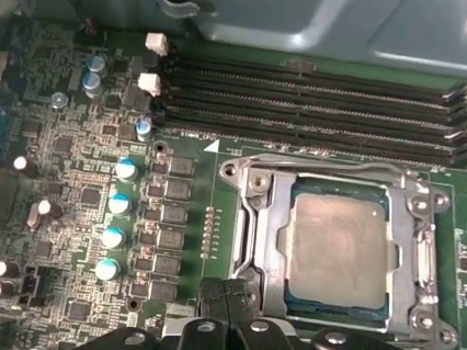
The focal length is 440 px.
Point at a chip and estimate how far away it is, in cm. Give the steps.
Position in the image: (164, 263)
Edge pixels: (152, 263), (180, 267)
Span in the image = √((180 − 152)² + (267 − 263)²) = 28 px
True span ≈ 1.1 cm
Depth = focal length × true span / span in the image = 440 × 1.1 / 28 = 17.3 cm
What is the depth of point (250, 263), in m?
0.18
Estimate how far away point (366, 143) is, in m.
0.20
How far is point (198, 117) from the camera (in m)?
0.20
